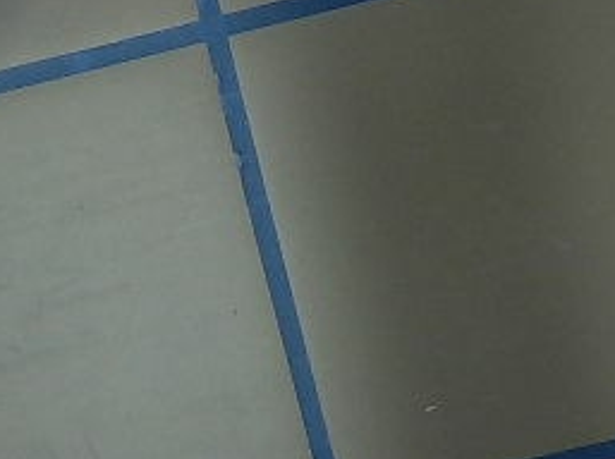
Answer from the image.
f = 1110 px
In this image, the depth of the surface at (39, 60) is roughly 0.483 m.
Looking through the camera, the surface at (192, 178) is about 0.499 m away.
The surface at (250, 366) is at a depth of 0.524 m.
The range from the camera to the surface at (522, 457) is 0.540 m.
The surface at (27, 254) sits 0.507 m from the camera.
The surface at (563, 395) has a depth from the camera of 0.532 m.
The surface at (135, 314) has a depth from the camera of 0.516 m.
